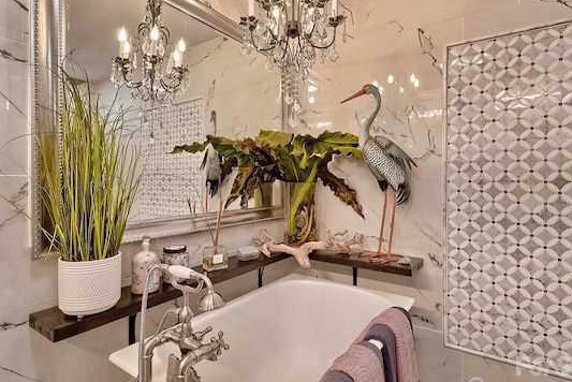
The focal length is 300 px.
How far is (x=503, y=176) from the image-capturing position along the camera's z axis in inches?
59.9

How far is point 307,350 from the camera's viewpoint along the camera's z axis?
1695 mm

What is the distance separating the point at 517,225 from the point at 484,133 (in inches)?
19.1

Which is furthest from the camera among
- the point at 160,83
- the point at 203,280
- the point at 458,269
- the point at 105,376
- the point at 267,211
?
the point at 267,211

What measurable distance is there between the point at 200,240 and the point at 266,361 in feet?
2.33

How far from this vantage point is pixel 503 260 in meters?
1.53

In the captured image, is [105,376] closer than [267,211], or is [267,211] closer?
[105,376]

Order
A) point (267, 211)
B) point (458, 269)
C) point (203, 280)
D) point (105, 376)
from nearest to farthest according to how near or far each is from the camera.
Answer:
point (203, 280) < point (105, 376) < point (458, 269) < point (267, 211)

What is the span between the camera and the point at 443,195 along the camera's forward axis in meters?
1.67

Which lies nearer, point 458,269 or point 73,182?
point 73,182

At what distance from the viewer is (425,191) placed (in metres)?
1.73

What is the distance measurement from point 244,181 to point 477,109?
1259 millimetres

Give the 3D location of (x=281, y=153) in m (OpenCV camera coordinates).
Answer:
(-0.03, -0.21, 1.75)

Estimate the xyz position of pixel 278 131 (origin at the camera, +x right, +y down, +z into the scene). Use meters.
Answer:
(-0.05, -0.38, 1.95)

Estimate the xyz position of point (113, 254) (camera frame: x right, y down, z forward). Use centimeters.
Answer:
(-59, 22, 103)

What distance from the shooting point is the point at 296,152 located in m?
1.82

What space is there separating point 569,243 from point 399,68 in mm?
1205

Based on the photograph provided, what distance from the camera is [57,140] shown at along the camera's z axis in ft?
3.26

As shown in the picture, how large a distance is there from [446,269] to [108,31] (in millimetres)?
1960

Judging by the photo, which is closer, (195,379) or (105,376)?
(195,379)

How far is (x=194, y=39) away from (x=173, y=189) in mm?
773

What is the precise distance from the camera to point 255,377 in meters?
1.48

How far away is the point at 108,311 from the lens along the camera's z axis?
3.21 ft
